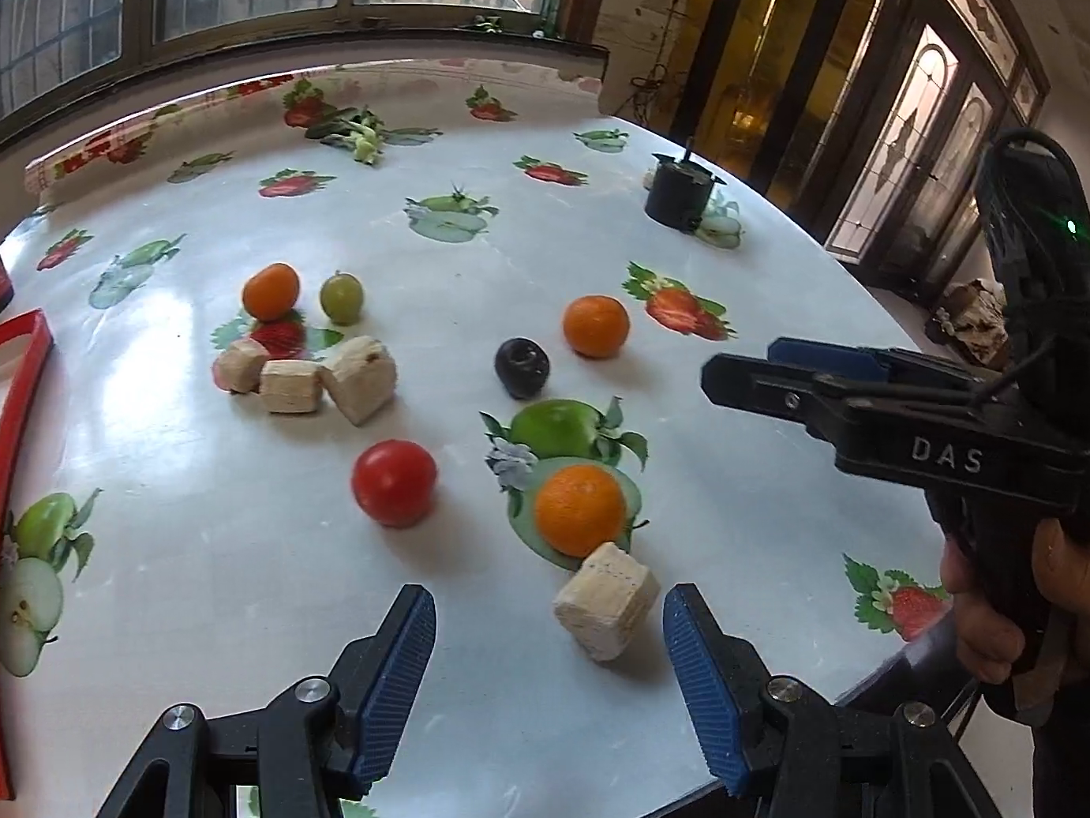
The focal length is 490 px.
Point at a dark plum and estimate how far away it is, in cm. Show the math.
Position in the image: (522, 367)
Endpoints: (509, 339), (537, 396)
Size in pixels = sqrt((537 - 509)**2 + (396 - 339)**2) = 64 px
Actual size ~ 3.0 cm
Depth = focal length * actual size / size in pixels = 490 * 3.0 / 64 = 23.0 cm
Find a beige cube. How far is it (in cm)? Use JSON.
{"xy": [608, 602], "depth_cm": 15.1}
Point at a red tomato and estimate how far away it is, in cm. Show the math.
Position in the image: (393, 482)
Endpoints: (388, 527), (398, 439)
Size in pixels = sqrt((398 - 388)**2 + (527 - 439)**2) = 89 px
Actual size ~ 3.2 cm
Depth = focal length * actual size / size in pixels = 490 * 3.2 / 89 = 17.6 cm
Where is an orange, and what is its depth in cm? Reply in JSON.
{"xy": [581, 508], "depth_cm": 17.2}
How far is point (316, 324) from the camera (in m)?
0.242
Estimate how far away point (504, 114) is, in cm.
58.5
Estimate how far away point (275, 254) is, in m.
0.277
